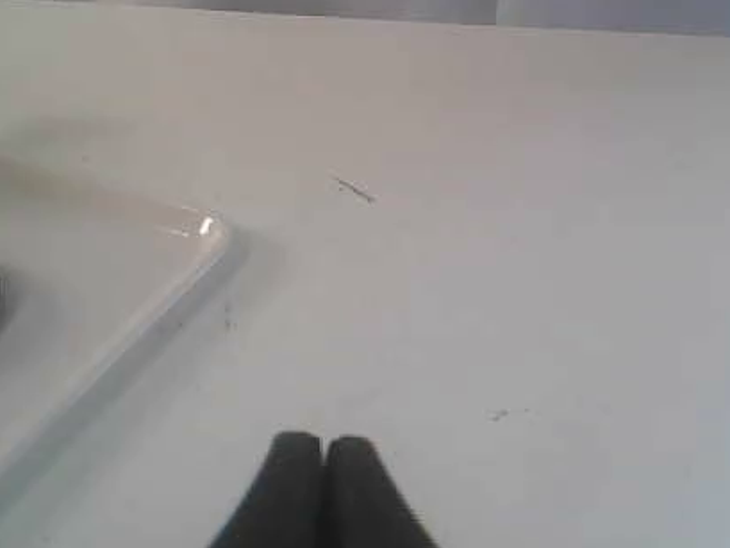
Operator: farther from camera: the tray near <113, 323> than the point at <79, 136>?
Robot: no
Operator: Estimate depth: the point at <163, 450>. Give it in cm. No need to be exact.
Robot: 33 centimeters
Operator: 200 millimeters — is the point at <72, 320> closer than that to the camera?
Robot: no
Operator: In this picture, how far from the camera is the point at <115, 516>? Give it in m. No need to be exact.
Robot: 0.30 meters
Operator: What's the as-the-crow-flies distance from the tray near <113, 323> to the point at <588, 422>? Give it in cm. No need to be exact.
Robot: 20 centimeters
